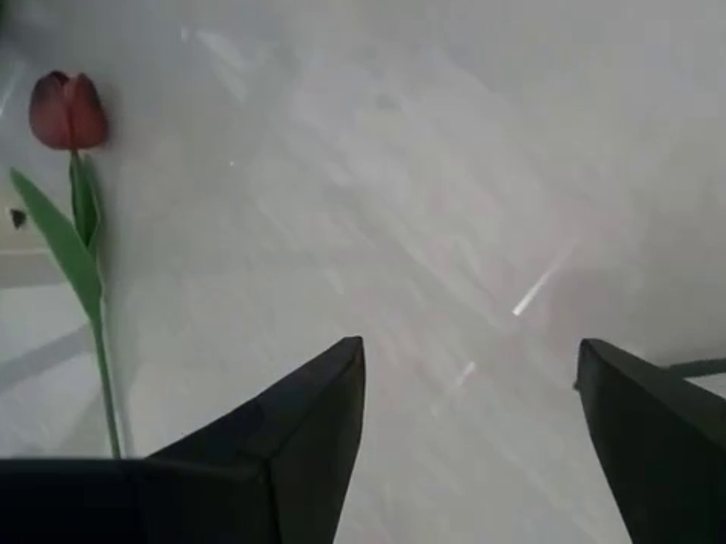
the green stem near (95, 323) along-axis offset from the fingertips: 19.6 centimetres.
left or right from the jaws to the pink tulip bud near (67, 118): Left.
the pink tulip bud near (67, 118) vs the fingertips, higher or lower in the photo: Higher.
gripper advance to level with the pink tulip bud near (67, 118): 20.3 centimetres.
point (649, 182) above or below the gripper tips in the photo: Above.
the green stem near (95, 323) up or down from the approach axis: Down.
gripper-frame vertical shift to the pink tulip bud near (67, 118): Up by 4.0 centimetres.
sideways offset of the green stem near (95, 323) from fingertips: Left by 23.2 centimetres.
